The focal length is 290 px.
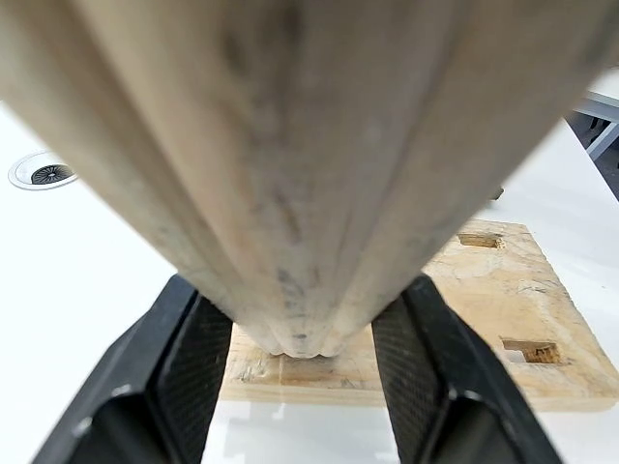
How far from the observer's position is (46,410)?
136mm

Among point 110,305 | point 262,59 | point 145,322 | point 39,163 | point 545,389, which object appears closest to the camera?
point 262,59

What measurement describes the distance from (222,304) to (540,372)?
0.139 metres

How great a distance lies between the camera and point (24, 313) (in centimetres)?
16.1

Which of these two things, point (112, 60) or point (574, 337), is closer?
point (112, 60)

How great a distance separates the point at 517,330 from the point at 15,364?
247 millimetres

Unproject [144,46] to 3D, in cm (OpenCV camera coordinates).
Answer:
(-1.7, -2.0, 3.0)

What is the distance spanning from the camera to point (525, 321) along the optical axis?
142 mm

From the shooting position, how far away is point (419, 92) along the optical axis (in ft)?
0.107

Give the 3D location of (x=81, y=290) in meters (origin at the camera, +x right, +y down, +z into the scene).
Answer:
(-0.135, 0.026, 0.174)

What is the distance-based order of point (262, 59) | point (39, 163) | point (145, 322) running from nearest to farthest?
1. point (262, 59)
2. point (145, 322)
3. point (39, 163)

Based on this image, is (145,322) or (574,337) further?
(574,337)

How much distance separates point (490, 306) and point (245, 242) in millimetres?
142

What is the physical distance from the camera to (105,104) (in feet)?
0.111

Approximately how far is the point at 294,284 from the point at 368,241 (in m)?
0.017

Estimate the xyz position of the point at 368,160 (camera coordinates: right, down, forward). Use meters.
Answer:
(0.008, -0.011, 0.038)

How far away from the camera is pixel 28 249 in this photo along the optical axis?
0.607 feet

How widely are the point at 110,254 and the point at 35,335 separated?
0.059 metres

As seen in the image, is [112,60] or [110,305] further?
[110,305]

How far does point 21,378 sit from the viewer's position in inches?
5.58

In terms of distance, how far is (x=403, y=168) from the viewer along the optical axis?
0.130 ft

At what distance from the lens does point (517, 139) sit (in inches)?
1.44

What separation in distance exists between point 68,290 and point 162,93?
0.635 ft
